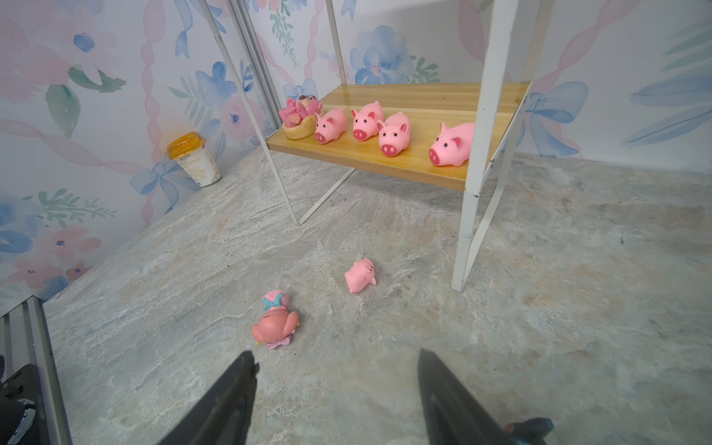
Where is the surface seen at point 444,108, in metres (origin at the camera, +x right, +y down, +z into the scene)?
(0.127, -0.130, 0.304)

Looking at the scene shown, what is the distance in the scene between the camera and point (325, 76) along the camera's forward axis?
0.656 metres

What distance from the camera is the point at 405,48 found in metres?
0.504

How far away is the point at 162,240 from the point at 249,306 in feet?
1.019

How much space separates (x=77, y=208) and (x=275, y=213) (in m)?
0.422

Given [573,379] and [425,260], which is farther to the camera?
[425,260]

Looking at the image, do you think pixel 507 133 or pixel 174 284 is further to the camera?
pixel 174 284

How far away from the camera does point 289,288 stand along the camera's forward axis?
375 mm

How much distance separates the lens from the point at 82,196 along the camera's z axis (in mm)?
527

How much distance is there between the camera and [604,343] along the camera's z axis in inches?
9.61

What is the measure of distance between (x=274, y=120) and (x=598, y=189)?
81.4 cm

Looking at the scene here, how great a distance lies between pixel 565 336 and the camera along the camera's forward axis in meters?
0.255

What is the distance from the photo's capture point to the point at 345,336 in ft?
1.005

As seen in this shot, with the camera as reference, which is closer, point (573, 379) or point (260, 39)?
point (573, 379)

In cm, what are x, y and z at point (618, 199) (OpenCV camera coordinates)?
(39.3, -3.1, 35.1)

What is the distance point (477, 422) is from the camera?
61 millimetres

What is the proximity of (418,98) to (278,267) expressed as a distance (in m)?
0.316

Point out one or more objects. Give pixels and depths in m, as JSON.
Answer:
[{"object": "fallen pig", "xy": [360, 275], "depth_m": 0.330}, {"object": "floor", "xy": [540, 308], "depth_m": 0.278}]
